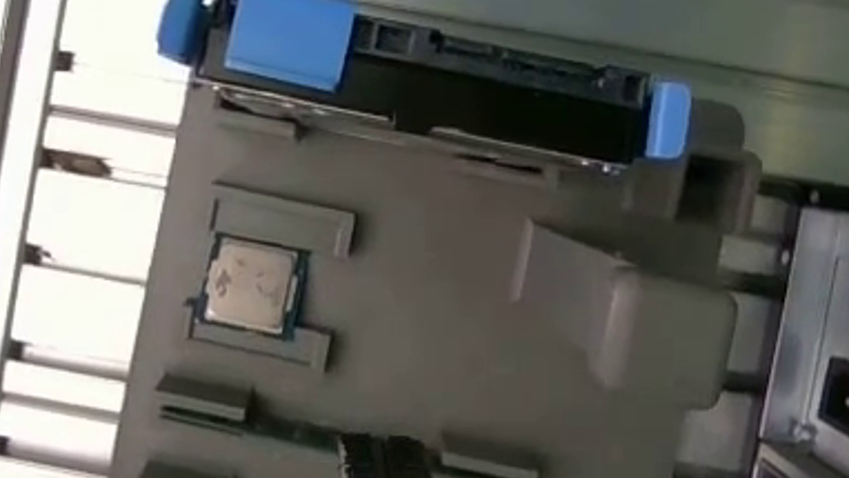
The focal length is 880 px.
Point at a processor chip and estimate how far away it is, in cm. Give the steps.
Location: (252, 285)
Opposite edges: (207, 277), (294, 294)
Span in the image = √((294 - 207)² + (294 - 277)²) = 89 px
Physical span ≈ 3.4 cm
Depth = focal length × physical span / span in the image = 880 × 3.4 / 89 = 33.6 cm
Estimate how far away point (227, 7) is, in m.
0.210
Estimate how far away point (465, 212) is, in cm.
34.6
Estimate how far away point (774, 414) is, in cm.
34.0
